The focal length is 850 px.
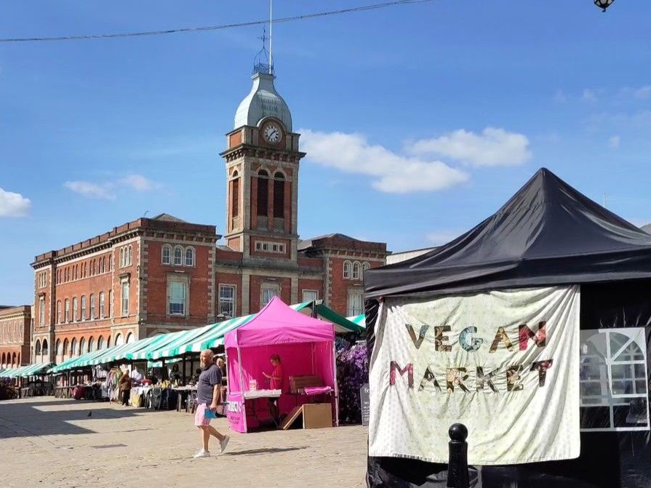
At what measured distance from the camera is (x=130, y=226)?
60.9 metres

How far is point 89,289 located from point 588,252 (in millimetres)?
65775

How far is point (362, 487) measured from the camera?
31.0 feet

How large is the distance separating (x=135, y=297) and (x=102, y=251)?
9657 millimetres

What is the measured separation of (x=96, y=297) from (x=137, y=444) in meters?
55.1

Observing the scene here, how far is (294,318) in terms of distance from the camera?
60.8ft

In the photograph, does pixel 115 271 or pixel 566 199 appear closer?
pixel 566 199

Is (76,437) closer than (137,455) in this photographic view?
No

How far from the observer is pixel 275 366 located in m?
18.3

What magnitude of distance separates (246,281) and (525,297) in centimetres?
5638

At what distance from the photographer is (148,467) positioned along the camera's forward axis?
38.6 ft

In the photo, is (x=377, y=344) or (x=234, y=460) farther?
(x=234, y=460)

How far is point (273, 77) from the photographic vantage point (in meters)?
68.4

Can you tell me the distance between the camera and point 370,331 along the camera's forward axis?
937cm

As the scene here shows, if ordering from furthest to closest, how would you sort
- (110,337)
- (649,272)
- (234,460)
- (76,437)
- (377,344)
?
(110,337) > (76,437) > (234,460) > (377,344) > (649,272)

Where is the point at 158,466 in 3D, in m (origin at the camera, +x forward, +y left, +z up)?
(11.83, 2.35, -3.12)

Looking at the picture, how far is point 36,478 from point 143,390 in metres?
20.0

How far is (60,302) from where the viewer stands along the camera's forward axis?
7652 cm

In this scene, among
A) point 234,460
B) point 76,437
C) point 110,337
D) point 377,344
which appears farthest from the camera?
point 110,337

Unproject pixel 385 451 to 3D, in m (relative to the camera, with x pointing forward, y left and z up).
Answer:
(8.99, -0.63, -2.20)

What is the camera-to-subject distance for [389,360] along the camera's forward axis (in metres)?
9.18

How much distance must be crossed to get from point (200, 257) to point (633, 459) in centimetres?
5552

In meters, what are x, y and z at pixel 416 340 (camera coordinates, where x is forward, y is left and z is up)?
(8.99, -0.96, -1.02)
